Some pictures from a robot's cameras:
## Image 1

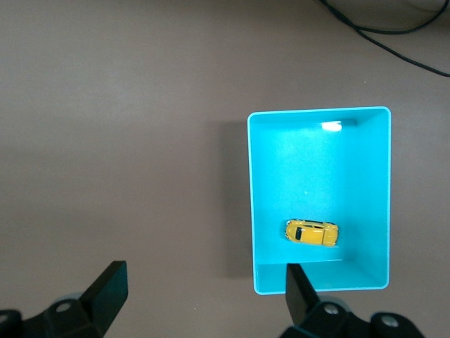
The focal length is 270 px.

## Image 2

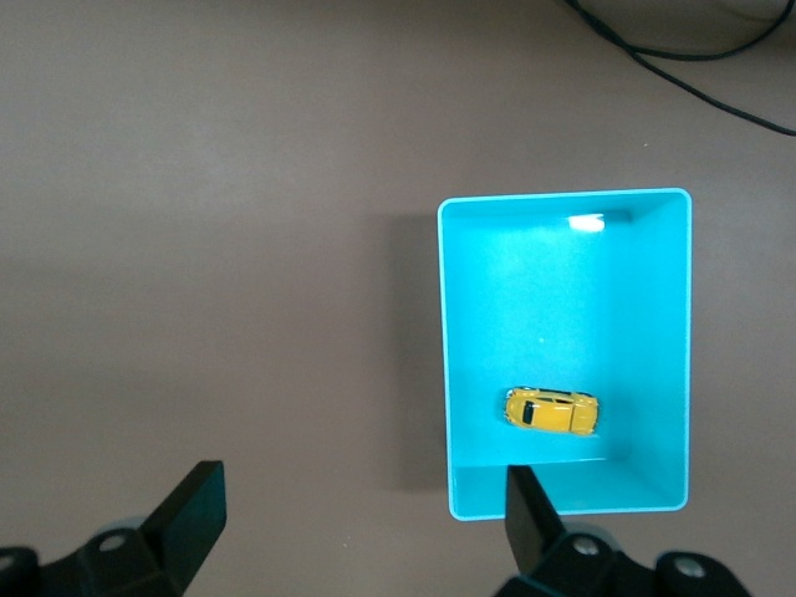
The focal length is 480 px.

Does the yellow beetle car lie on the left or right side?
Right.
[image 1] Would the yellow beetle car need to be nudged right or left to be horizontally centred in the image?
Left.
